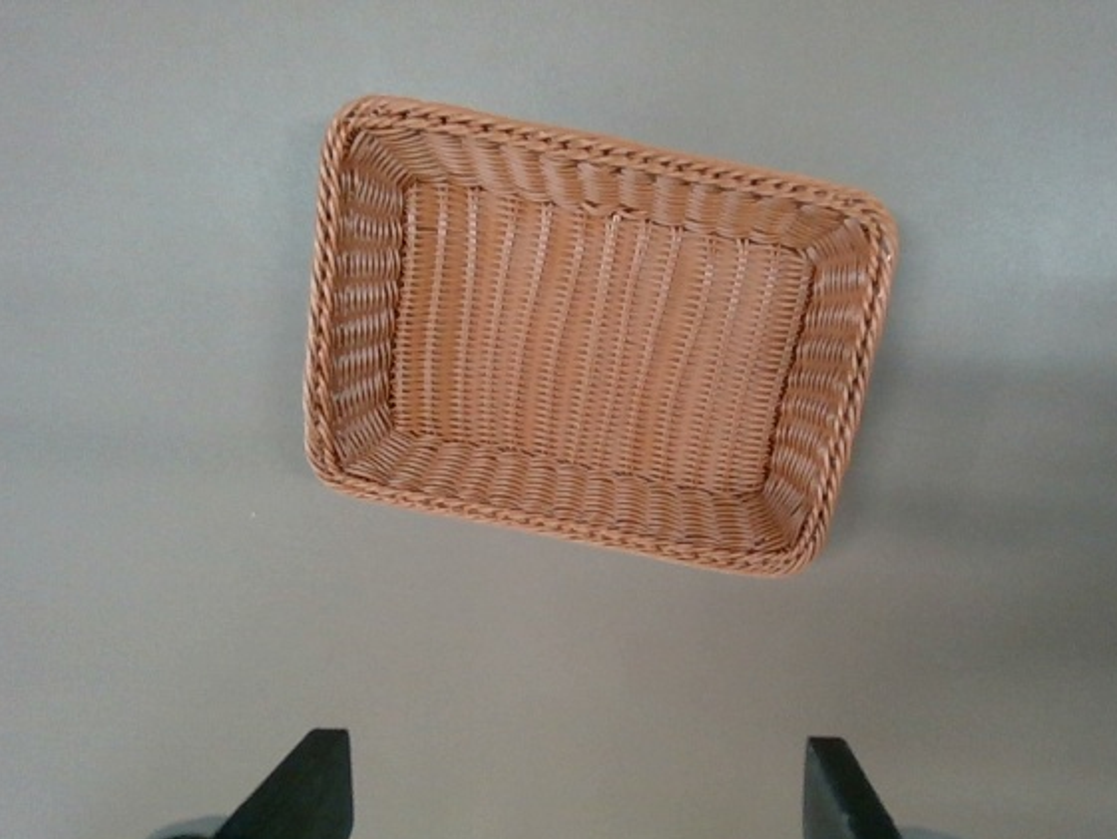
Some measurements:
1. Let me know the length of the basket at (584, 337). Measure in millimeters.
344 millimeters
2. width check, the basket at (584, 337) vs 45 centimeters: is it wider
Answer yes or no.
no
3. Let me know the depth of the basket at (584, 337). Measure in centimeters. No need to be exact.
53 centimeters
